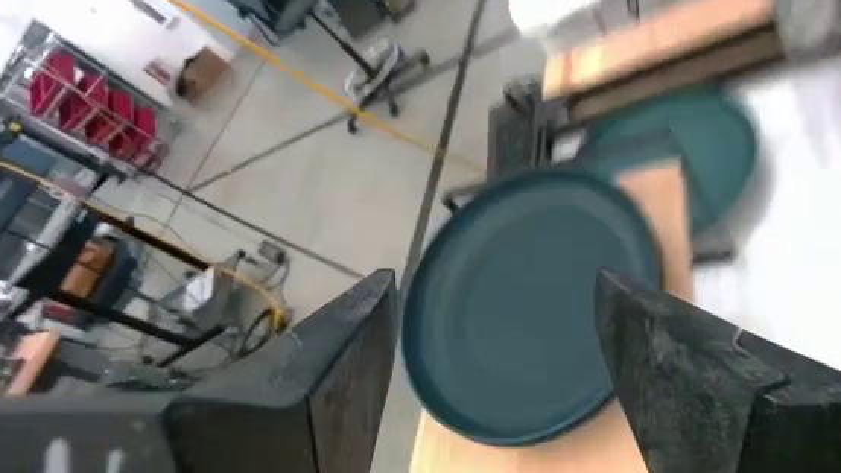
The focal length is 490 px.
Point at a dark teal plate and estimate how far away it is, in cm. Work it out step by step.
Pixel: (505, 367)
Opposite edges: (467, 437), (584, 174)
Size in the image = sqrt((584 - 467)**2 + (437 - 174)**2) = 288 px
Actual size ~ 17.0 cm
Distance = focal length * actual size / size in the image = 490 * 17.0 / 288 = 28.9 cm
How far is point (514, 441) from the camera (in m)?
0.26
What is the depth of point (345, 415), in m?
0.07
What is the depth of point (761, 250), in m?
0.40
